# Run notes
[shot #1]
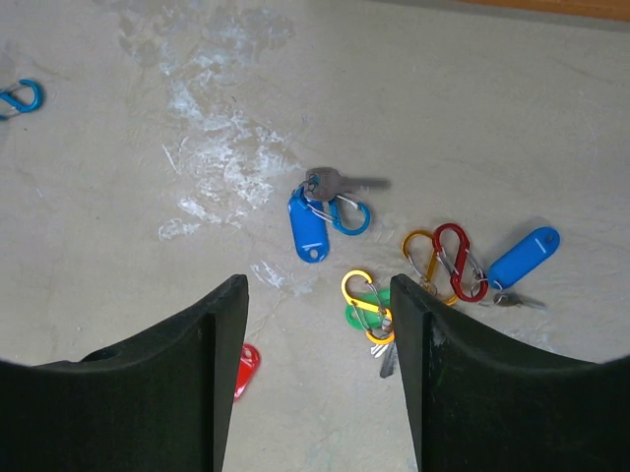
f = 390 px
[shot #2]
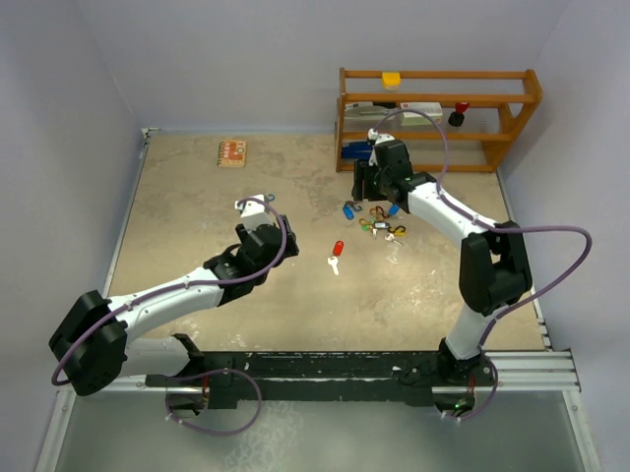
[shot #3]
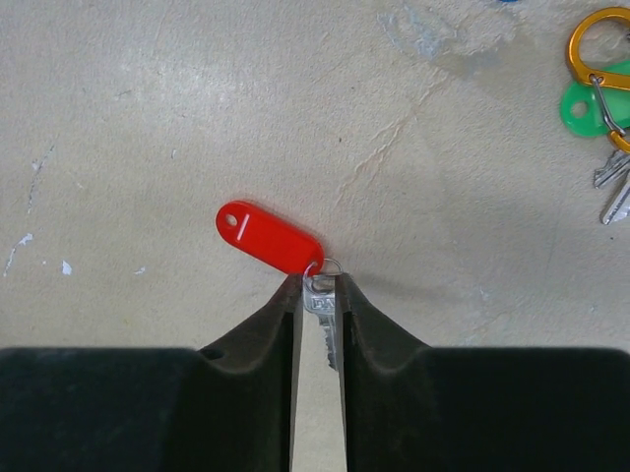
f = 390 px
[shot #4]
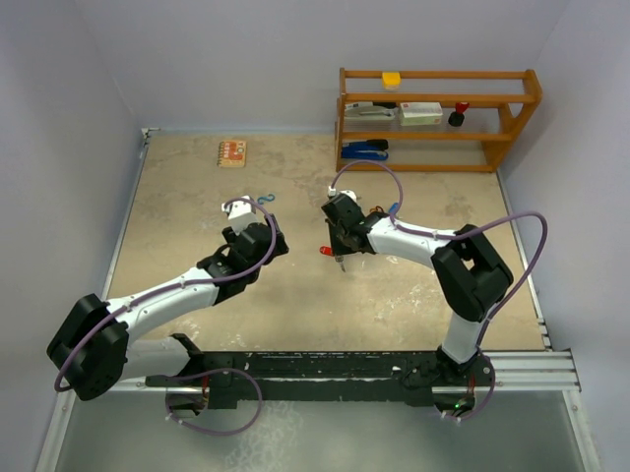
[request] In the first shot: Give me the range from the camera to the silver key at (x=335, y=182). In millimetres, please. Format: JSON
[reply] {"answer_mm": 250}
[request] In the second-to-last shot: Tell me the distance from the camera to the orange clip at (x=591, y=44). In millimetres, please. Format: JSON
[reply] {"answer_mm": 130}
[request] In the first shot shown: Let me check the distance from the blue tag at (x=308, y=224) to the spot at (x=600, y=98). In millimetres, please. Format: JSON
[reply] {"answer_mm": 186}
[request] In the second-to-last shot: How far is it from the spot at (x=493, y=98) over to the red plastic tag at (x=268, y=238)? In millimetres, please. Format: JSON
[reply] {"answer_mm": 101}
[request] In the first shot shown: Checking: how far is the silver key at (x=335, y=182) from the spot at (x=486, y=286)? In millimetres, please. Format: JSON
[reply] {"answer_mm": 114}
